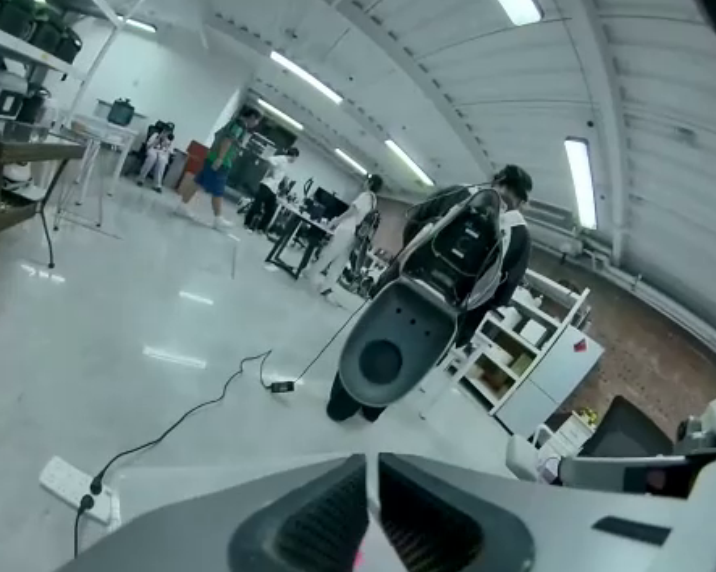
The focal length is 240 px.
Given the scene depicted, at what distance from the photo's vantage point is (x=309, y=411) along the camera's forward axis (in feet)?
3.694

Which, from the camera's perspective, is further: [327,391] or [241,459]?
[327,391]

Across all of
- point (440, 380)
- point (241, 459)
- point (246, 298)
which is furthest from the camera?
point (440, 380)

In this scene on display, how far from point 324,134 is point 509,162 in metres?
4.089

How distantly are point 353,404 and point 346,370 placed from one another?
460 millimetres

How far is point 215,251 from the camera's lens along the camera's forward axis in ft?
8.033

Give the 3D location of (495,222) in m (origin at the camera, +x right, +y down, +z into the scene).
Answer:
(0.487, -0.244, 0.811)

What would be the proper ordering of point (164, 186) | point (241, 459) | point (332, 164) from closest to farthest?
point (241, 459) < point (164, 186) < point (332, 164)

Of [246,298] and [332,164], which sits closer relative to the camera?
[246,298]

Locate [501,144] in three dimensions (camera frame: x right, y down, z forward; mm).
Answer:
(1769, -1867, 2692)

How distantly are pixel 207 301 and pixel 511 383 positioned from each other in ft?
11.935

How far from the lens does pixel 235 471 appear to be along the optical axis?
0.632 meters

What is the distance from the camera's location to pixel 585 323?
2.545 meters

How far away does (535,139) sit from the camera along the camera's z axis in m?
2.180

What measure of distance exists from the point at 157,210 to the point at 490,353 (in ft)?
15.211

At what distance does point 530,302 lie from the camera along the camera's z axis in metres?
2.809

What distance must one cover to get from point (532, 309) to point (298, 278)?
3104mm

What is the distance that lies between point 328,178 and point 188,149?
3.050 meters

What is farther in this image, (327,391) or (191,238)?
(191,238)

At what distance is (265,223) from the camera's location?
4.374 meters

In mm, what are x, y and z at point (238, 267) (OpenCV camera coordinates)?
(-1221, -217, 2405)

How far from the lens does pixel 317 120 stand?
522.9 cm

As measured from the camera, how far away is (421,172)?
4290 millimetres
